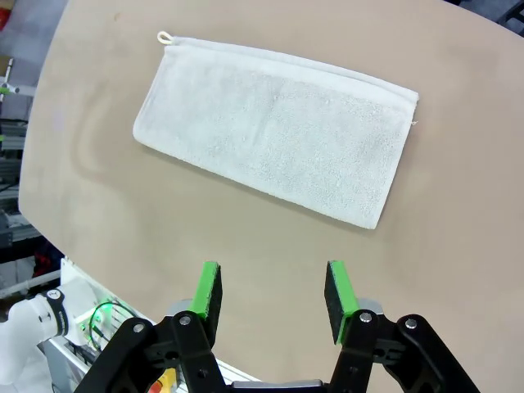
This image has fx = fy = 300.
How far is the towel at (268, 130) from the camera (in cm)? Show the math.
Real size ≈ 17.7 cm
Opposite edges: (250, 187), (294, 55)
Size in pixels = √((294 - 250)² + (187 - 55)²) = 139 px
Depth = focal length · real size / size in pixels = 300 · 17.7 / 139 = 38.2 cm
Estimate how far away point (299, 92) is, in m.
0.344
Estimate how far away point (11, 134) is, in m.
1.350
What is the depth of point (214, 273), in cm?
13.1
